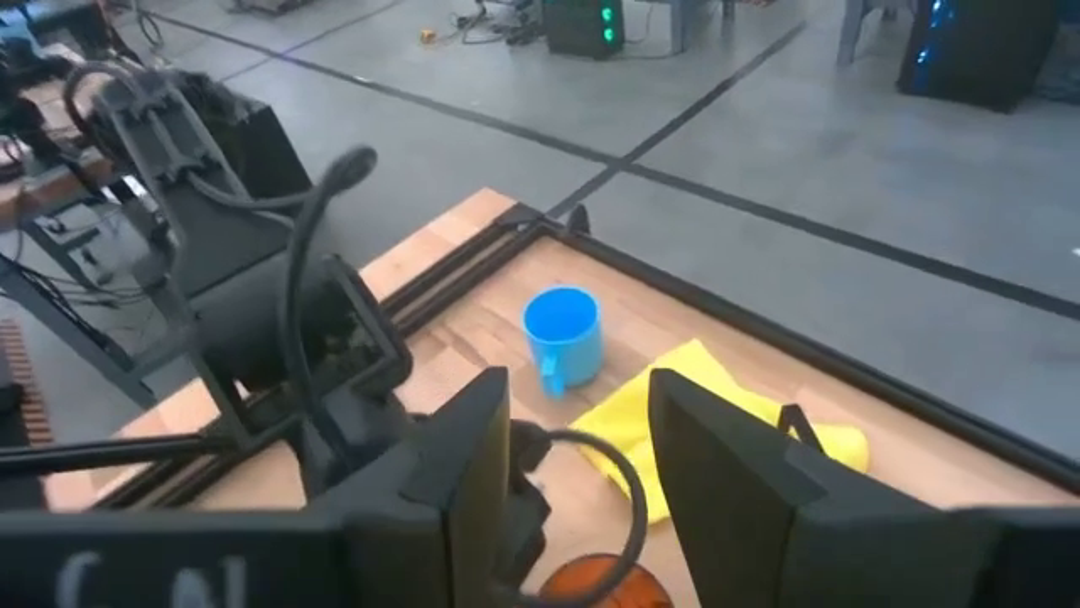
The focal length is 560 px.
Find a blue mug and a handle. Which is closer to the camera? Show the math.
Blue mug: pixel (561, 320), depth ≈ 66.8 cm
Handle: pixel (549, 365), depth ≈ 60.2 cm
Compare the depths: 60.2 < 66.8
Closer: handle
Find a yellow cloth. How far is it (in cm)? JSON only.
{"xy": [616, 421], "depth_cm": 59.3}
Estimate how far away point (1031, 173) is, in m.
2.167
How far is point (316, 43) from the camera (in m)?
5.210
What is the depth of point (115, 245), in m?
2.731
